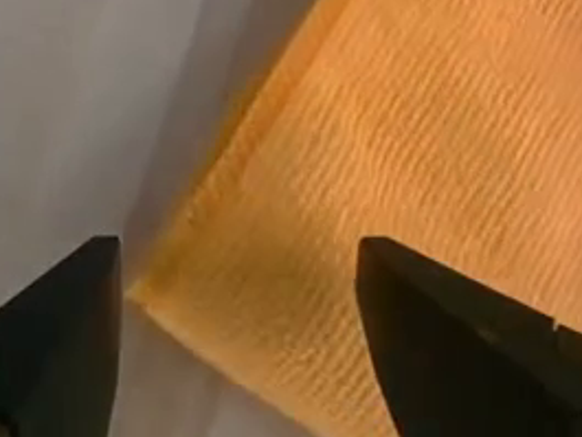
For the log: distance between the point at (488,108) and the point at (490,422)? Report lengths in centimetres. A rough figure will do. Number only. 8
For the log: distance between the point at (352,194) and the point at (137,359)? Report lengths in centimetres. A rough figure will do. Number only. 5
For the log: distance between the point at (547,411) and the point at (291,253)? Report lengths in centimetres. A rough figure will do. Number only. 7
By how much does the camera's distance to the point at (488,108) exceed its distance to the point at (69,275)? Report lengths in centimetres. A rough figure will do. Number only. 6
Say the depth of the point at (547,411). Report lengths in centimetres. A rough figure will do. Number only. 7
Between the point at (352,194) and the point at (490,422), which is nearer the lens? point at (490,422)
